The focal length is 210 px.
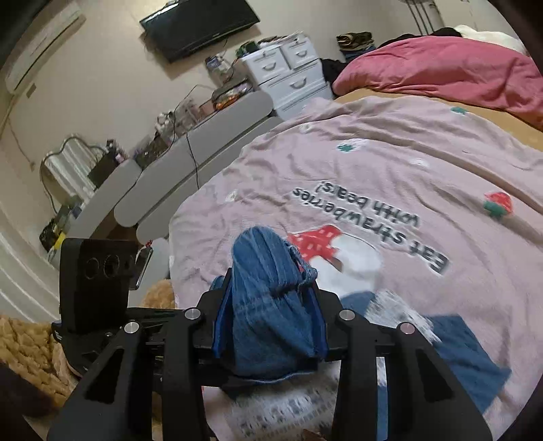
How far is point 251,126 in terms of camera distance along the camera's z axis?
116.6 centimetres

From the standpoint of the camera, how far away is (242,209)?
40.7cm

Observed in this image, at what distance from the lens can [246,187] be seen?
0.456 metres

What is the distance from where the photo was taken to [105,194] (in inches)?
36.32

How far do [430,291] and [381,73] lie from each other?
703 mm

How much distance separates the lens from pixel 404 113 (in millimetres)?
305

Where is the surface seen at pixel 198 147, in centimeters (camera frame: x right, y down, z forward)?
(-40.5, -42.9, 107.1)

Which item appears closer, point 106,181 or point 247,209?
point 247,209

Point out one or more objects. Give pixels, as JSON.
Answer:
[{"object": "red duvet", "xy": [458, 68]}]

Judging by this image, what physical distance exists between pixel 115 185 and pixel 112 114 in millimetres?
593

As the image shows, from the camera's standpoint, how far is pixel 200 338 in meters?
0.070

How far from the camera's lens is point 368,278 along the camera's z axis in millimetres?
204

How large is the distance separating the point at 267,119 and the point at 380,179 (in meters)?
1.081

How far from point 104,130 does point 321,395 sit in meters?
1.700

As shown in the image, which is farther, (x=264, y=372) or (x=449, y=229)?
(x=449, y=229)

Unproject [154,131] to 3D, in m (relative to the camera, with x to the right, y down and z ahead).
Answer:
(-0.805, -0.646, 1.192)

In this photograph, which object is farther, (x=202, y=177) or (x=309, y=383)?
(x=202, y=177)

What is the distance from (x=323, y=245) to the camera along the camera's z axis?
268 millimetres
